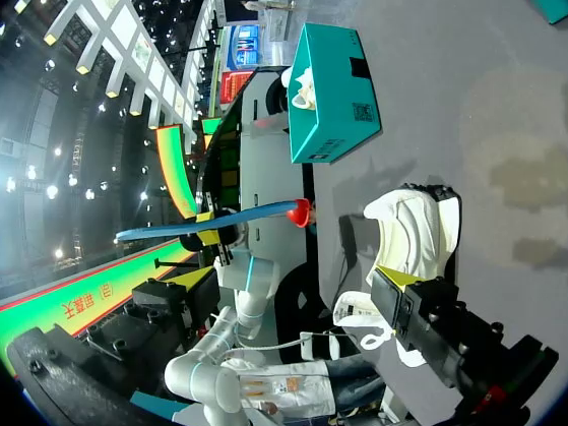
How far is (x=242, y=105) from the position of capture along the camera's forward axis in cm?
258.9

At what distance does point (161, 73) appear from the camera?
5518 mm

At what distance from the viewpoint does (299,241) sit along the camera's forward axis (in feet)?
8.943

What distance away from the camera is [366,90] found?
384mm

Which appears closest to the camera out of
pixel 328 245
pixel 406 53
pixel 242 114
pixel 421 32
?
pixel 421 32

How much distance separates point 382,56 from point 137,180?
278.97 inches

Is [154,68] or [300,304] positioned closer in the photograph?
[300,304]

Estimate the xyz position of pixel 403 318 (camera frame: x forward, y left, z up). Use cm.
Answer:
(7.2, -4.9, -4.6)

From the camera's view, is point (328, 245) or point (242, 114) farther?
point (242, 114)

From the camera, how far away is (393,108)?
0.336 meters

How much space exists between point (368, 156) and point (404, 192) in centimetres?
26.0

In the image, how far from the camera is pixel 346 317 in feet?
0.768

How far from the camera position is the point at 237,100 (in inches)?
101.52

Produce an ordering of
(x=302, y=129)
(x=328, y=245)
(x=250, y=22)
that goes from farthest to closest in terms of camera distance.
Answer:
(x=250, y=22)
(x=328, y=245)
(x=302, y=129)

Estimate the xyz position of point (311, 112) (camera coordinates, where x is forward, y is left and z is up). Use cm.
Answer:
(73.8, -10.1, 37.5)

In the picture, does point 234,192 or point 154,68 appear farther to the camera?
point 154,68

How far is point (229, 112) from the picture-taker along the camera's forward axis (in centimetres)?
257.9

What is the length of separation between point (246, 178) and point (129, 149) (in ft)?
16.715

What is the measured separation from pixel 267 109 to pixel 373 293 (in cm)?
289.7

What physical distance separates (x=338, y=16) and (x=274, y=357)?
138.05 inches

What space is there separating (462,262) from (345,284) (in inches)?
19.55

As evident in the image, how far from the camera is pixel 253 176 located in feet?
8.616

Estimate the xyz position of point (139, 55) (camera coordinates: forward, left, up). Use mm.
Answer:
(4216, 4650, 4745)
